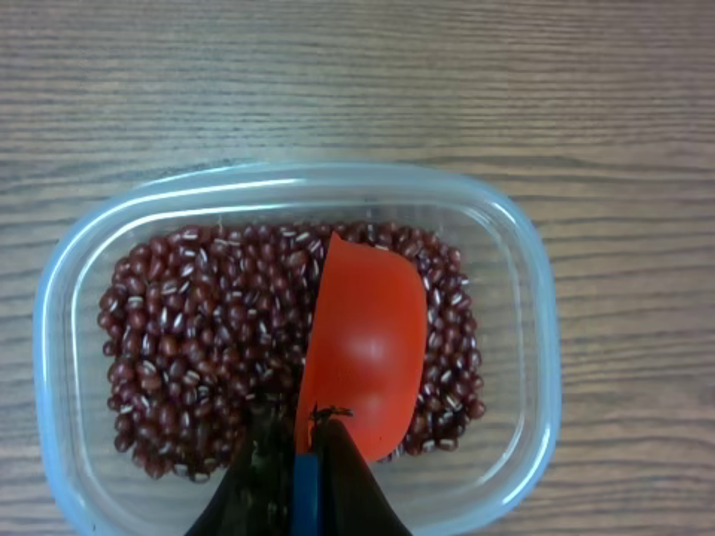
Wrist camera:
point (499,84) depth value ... 0.24 metres
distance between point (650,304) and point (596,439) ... 0.07 metres
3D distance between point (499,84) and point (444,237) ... 0.10 metres
